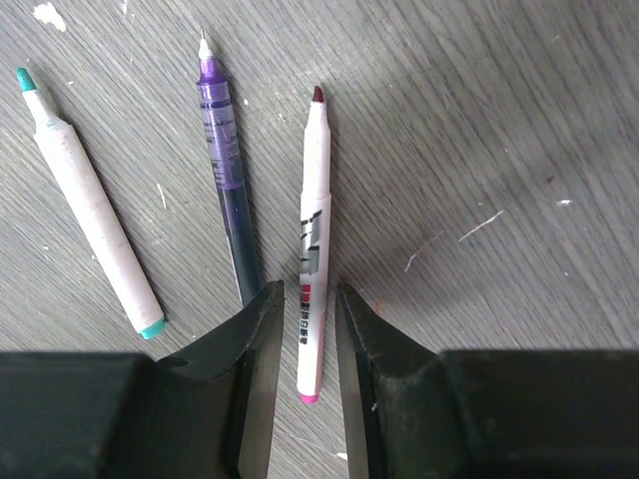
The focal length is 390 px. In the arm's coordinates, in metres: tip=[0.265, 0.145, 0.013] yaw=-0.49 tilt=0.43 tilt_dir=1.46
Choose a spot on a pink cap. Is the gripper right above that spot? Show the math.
Pink cap: at (307, 399)
Spot straight below the gripper: (308, 290)
Offset right in the picture ≈ -0.001 m
Offset up in the picture ≈ -0.057 m
Picture right, in the arm's axes = (cos(yaw), sin(yaw)) = (cos(-0.49), sin(-0.49)) = (0.882, -0.471)
Picture up, in the arm's axes = (-sin(yaw), cos(yaw)) = (0.471, 0.882)
Move = offset right × picture right + offset up × picture up = -0.001 × (0.882, -0.471) + (-0.057) × (0.471, 0.882) = (-0.028, -0.050) m
New position = tip + move = (0.265, 0.145) + (-0.028, -0.050) = (0.237, 0.095) m
Length of the move = √((-0.028)² + (-0.050)²) = 0.057 m
Lined up (within 0.02 m)? 0.057 ≥ 0.02, so no
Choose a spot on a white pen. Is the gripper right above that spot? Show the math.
White pen: at (56, 139)
Spot straight below the gripper: (308, 290)
Offset right in the picture ≈ -0.088 m
Offset up in the picture ≈ 0.055 m
Picture right, in the arm's axes = (cos(yaw), sin(yaw)) = (cos(-0.49), sin(-0.49)) = (0.882, -0.471)
Picture up, in the arm's axes = (-sin(yaw), cos(yaw)) = (0.471, 0.882)
Move = offset right × picture right + offset up × picture up = -0.088 × (0.882, -0.471) + 0.055 × (0.471, 0.882) = (-0.052, 0.090) m
New position = tip + move = (0.265, 0.145) + (-0.052, 0.090) = (0.213, 0.235) m
Length of the move = √((-0.052)² + 0.090²) = 0.104 m
Lined up (within 0.02 m)? 0.104 ≥ 0.02, so no
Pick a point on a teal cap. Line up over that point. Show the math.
Teal cap: at (154, 329)
Spot straight below the gripper: (308, 290)
Offset right in the picture ≈ -0.069 m
Offset up in the picture ≈ -0.028 m
Picture right, in the arm's axes = (cos(yaw), sin(yaw)) = (cos(-0.49), sin(-0.49)) = (0.882, -0.471)
Picture up, in the arm's axes = (-sin(yaw), cos(yaw)) = (0.471, 0.882)
Move = offset right × picture right + offset up × picture up = -0.069 × (0.882, -0.471) + (-0.028) × (0.471, 0.882) = (-0.074, 0.008) m
New position = tip + move = (0.265, 0.145) + (-0.074, 0.008) = (0.191, 0.153) m
Length of the move = √((-0.074)² + 0.008²) = 0.074 m
Lined up before the move (within 0.02 m)? 0.074 ≥ 0.02, so no
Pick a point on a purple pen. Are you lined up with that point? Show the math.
Purple pen: at (216, 107)
Spot straight below the gripper: (308, 290)
Offset right in the picture ≈ -0.027 m
Offset up in the picture ≈ 0.067 m
Picture right, in the arm's axes = (cos(yaw), sin(yaw)) = (cos(-0.49), sin(-0.49)) = (0.882, -0.471)
Picture up, in the arm's axes = (-sin(yaw), cos(yaw)) = (0.471, 0.882)
Move = offset right × picture right + offset up × picture up = -0.027 × (0.882, -0.471) + 0.067 × (0.471, 0.882) = (0.008, 0.072) m
New position = tip + move = (0.265, 0.145) + (0.008, 0.072) = (0.273, 0.217) m
Length of the move = √(0.008² + 0.072²) = 0.072 m
Lined up (within 0.02 m)? 0.072 ≥ 0.02, so no
